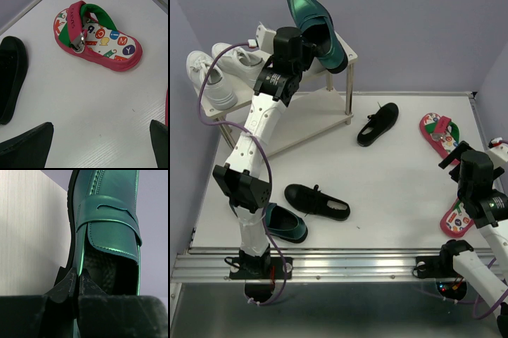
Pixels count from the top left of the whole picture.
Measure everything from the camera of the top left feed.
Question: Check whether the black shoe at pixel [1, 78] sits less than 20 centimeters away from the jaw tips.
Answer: No.

